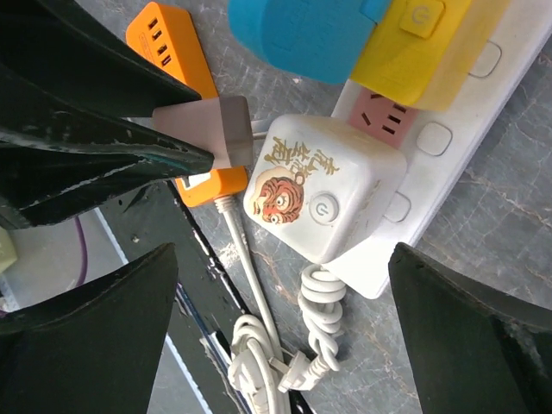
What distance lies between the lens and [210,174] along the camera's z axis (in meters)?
0.285

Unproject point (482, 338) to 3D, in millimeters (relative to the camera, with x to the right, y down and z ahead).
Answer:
(44, 28, 78)

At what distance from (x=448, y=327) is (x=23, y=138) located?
121 millimetres

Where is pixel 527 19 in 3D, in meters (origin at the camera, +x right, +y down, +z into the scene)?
(0.110, -0.082, 0.159)

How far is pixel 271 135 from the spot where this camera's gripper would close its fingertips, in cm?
5.7

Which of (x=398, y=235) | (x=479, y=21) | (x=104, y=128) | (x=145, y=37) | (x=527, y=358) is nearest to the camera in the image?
(x=527, y=358)

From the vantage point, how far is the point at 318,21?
12.6cm

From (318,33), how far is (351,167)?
5.4 cm

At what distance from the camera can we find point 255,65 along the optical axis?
0.280 metres

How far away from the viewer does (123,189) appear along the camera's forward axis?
168 mm

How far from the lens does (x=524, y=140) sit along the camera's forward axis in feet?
0.626

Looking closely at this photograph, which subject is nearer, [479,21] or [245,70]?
[479,21]

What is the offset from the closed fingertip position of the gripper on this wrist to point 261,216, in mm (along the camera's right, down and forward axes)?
(-10, -13, 37)

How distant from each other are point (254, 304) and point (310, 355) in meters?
0.065

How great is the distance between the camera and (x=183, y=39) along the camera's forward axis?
11.54 inches

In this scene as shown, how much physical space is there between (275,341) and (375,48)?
0.242 m

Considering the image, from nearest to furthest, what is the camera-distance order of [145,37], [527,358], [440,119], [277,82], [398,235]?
[527,358] < [440,119] < [398,235] < [277,82] < [145,37]

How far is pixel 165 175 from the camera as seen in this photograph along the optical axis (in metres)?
0.175

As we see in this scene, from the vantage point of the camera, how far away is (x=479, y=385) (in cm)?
7.9

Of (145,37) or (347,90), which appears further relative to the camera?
(145,37)

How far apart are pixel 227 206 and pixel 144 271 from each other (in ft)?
0.633

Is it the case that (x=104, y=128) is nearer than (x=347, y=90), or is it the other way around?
(x=104, y=128)

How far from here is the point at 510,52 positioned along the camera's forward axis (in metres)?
0.164

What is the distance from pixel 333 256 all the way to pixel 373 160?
48 mm

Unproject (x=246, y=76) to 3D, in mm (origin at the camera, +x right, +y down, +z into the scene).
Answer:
(-23, -100, 286)

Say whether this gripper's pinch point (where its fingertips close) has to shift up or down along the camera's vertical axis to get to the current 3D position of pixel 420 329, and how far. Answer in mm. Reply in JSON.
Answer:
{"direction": "down", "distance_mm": 21}

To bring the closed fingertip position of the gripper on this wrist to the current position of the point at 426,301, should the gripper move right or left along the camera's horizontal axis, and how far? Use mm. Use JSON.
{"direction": "right", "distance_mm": 42}
